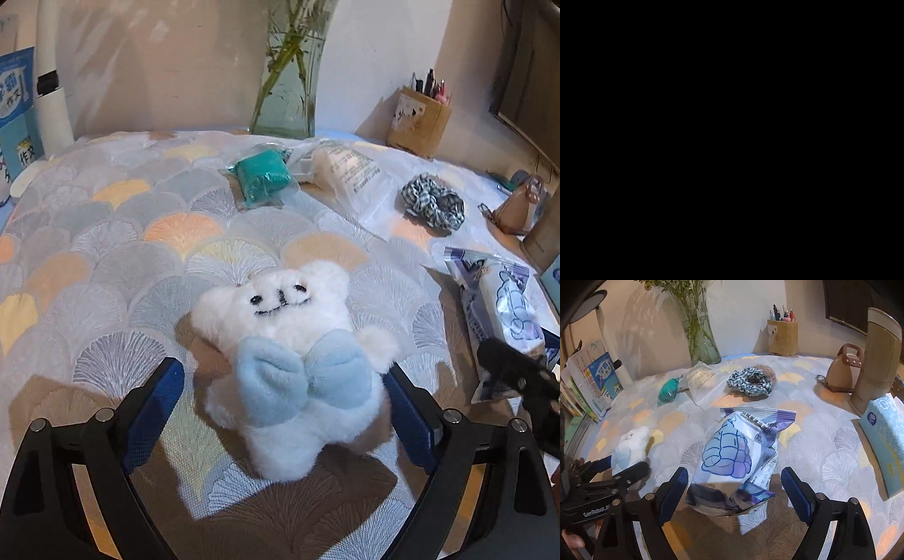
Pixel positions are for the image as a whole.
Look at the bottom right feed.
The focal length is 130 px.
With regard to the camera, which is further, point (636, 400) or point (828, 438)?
point (636, 400)

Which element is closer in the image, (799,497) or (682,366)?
(799,497)

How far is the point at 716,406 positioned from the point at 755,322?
0.34 meters

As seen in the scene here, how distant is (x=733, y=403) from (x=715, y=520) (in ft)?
0.55

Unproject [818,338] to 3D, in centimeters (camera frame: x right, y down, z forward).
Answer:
(31.5, -34.6, 32.3)

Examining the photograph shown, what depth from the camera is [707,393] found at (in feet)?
0.75

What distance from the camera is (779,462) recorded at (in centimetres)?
13.8

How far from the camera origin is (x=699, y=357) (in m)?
0.34

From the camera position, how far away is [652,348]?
0.35m

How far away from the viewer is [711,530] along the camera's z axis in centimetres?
10.1

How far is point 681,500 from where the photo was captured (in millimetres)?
123

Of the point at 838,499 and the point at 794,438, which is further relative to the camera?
the point at 794,438

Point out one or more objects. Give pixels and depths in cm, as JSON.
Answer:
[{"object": "purple-and-white packet", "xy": [732, 459], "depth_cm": 9.7}]

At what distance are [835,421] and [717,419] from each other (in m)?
0.18

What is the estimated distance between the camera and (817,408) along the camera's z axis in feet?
0.59

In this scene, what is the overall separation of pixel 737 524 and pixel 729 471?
6.1 cm

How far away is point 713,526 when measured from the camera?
10.4 centimetres

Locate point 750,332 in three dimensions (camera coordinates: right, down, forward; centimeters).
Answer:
(5.8, -32.6, 34.4)
